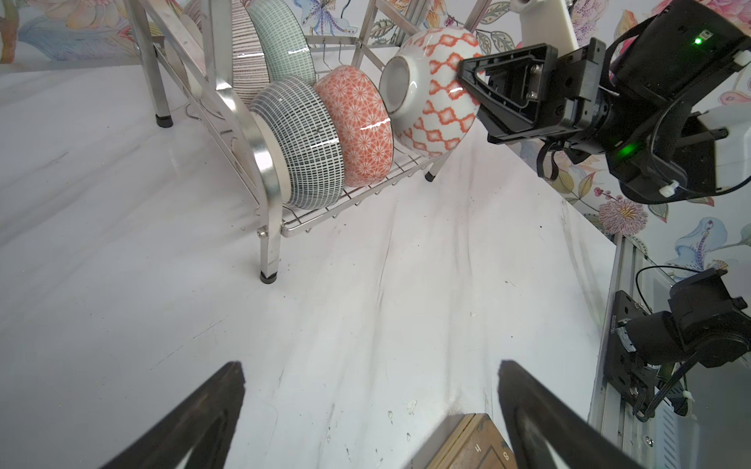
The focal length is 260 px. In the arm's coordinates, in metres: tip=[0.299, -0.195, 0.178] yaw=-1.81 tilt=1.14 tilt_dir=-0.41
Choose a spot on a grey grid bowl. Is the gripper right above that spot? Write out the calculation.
Grey grid bowl: pixel (300, 141)
Going straight down, the gripper lands at: (303, 413)
Error right in the picture ~ -0.043 m
Error up in the picture ~ 0.151 m
Picture right, in the arm's axes = (cos(yaw), sin(yaw)) = (cos(-1.81), sin(-1.81)) = (-0.237, -0.972)
Picture up, in the arm's axes = (-sin(yaw), cos(yaw)) = (0.972, -0.237)
Move = error right * picture right + error up * picture up = -0.043 * (-0.237, -0.972) + 0.151 * (0.972, -0.237) = (0.157, 0.006) m
Goal = tip + move = (0.299, -0.195) + (0.157, 0.006) = (0.456, -0.189) m
Length of the move = sqrt(0.157**2 + 0.006**2) = 0.157 m
Lined up (within 0.02 m)? 0.157 >= 0.02, so no
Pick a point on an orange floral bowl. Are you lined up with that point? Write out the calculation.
Orange floral bowl: pixel (356, 126)
Going straight down, the gripper lands at: (303, 413)
Error right in the picture ~ 0.000 m
Error up in the picture ~ 0.189 m
Picture right, in the arm's axes = (cos(yaw), sin(yaw)) = (cos(-1.81), sin(-1.81)) = (-0.237, -0.972)
Picture up, in the arm's axes = (-sin(yaw), cos(yaw)) = (0.972, -0.237)
Move = error right * picture right + error up * picture up = 0.000 * (-0.237, -0.972) + 0.189 * (0.972, -0.237) = (0.184, -0.045) m
Goal = tip + move = (0.299, -0.195) + (0.184, -0.045) = (0.483, -0.240) m
Length of the move = sqrt(0.184**2 + (-0.045)**2) = 0.189 m
Lined up (within 0.02 m)? 0.189 >= 0.02, so no
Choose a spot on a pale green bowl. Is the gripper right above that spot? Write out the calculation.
Pale green bowl: pixel (280, 43)
Going straight down, the gripper lands at: (303, 413)
Error right in the picture ~ -0.082 m
Error up in the picture ~ 0.276 m
Picture right, in the arm's axes = (cos(yaw), sin(yaw)) = (cos(-1.81), sin(-1.81)) = (-0.237, -0.972)
Picture up, in the arm's axes = (-sin(yaw), cos(yaw)) = (0.972, -0.237)
Move = error right * picture right + error up * picture up = -0.082 * (-0.237, -0.972) + 0.276 * (0.972, -0.237) = (0.288, 0.014) m
Goal = tip + move = (0.299, -0.195) + (0.288, 0.014) = (0.587, -0.181) m
Length of the move = sqrt(0.288**2 + 0.014**2) = 0.288 m
Lined up (within 0.02 m)? 0.288 >= 0.02, so no
